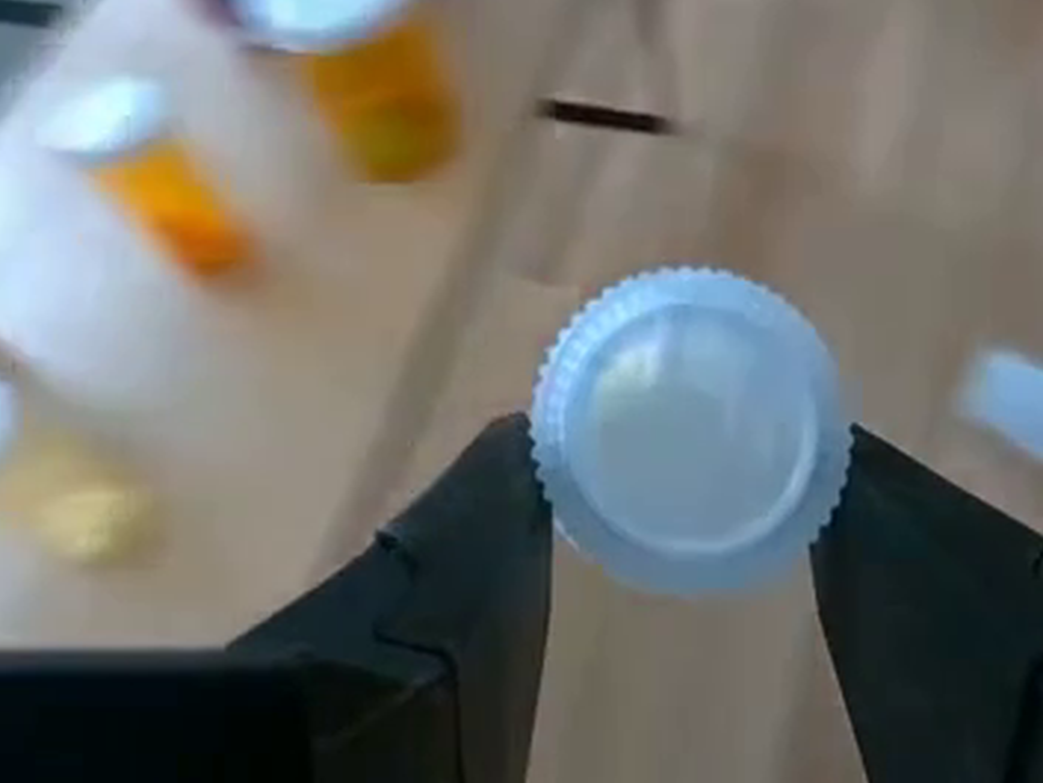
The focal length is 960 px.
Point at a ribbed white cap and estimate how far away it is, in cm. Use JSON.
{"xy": [689, 426], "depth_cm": 9.1}
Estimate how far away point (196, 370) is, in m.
0.270
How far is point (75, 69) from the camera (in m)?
0.349
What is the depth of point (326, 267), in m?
0.284
